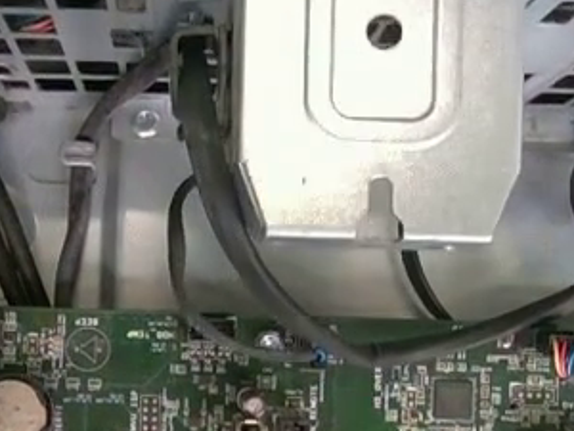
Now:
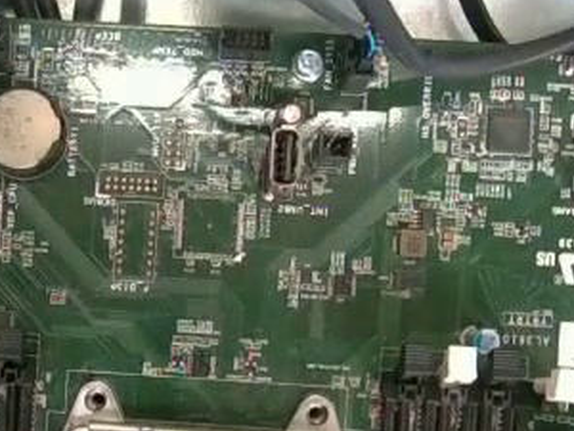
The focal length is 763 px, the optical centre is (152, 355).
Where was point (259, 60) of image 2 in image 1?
[225, 341]
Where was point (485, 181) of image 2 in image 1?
out of view
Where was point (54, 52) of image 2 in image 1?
[38, 337]
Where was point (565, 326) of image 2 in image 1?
out of view
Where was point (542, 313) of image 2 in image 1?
out of view
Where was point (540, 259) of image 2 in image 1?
out of view
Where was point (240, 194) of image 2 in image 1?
out of view
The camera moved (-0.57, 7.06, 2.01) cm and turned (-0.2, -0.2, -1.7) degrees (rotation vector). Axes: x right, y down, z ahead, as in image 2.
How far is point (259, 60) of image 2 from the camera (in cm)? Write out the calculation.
Same point in image 1: (225, 341)
Lens distortion: small
Without the rotation = (225, 341) rotated by (0.2, 0.2, 1.7) degrees = (228, 341)
Parallax in y = 341 - 60 = 281 px
Pixels from centre = 341 - 355 = -14 px
Depth = (focal length × move down - pixels from centre × move ahead) / parallax = (763 × 7.06 - (-14) × 2.01) / 281 = (5386.78 - (-28.14)) / 281 = 5414.92 / 281 = 19.3 cm
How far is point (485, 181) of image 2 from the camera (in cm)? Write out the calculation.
Same point in image 1: out of view, so can't triangulate
Depth by eye ≈ 19.0 cm
